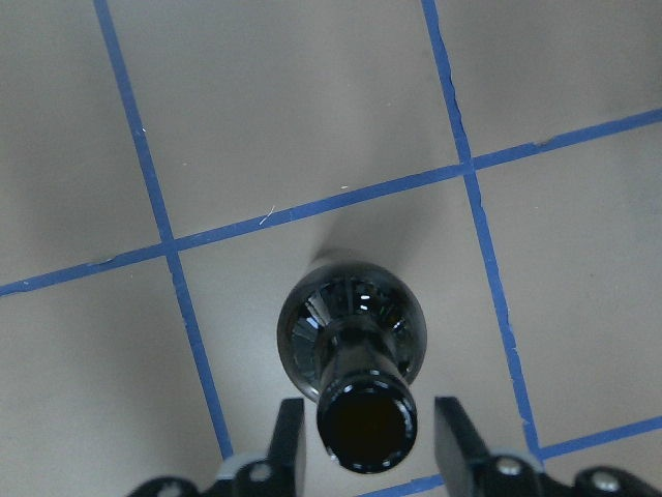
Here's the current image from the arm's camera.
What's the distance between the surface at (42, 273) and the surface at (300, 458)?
about 33 cm

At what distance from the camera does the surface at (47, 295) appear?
about 38 cm

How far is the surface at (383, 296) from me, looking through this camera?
about 21 cm

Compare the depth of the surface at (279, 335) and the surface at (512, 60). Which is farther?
the surface at (512, 60)

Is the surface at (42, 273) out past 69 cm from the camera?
no

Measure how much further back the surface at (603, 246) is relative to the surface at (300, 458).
about 24 cm

